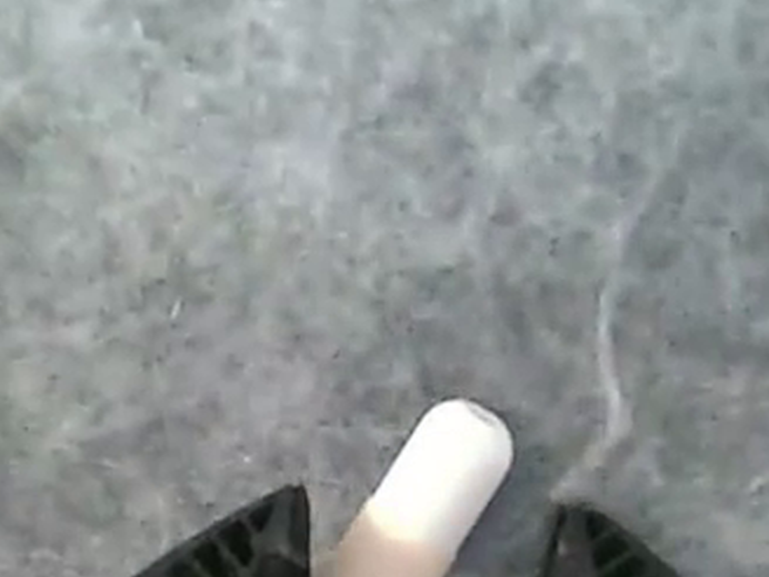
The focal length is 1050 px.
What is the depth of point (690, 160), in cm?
12.7
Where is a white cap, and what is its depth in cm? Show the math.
Pixel: (451, 467)
Edge pixels: (403, 539), (486, 411)
Size in the image = sqrt((486 - 403)^2 + (539 - 411)^2) = 153 px
Physical size: about 1.9 cm
Distance from the camera = focal length * physical size / size in the image = 1050 * 1.9 / 153 = 13.0 cm
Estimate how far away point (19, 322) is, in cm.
15.0
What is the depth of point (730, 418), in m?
0.128
